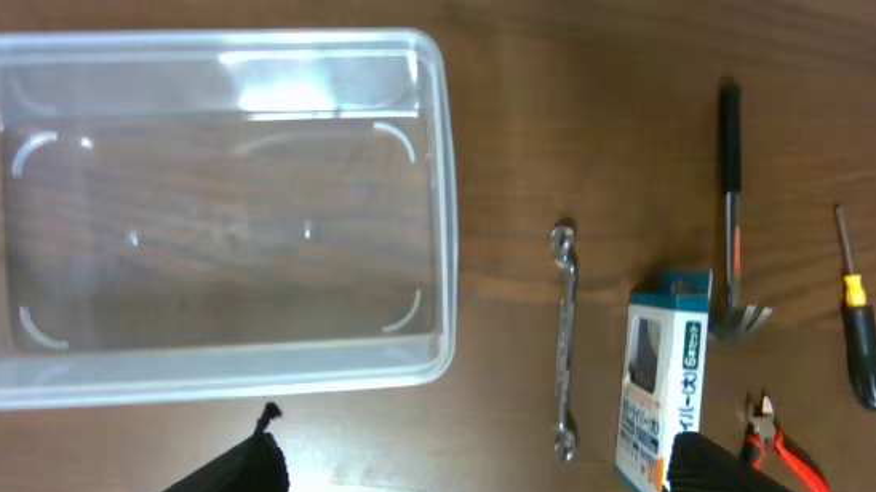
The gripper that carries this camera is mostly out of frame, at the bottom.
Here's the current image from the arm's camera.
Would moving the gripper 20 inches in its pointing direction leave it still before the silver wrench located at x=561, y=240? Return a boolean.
false
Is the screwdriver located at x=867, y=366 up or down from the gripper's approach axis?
down
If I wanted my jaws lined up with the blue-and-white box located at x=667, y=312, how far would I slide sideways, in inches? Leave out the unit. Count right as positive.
4.5
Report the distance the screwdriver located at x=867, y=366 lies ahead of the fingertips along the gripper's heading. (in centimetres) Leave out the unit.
24.1
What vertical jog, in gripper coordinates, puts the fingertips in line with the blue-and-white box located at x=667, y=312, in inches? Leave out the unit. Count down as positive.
2.9
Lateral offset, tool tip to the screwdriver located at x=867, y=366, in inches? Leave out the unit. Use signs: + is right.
11.1
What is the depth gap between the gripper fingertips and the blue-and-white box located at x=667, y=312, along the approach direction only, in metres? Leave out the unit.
0.205
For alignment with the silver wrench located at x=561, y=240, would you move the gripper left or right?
right
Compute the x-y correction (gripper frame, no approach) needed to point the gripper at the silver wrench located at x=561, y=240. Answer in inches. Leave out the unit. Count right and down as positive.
[2.4, 2.1]
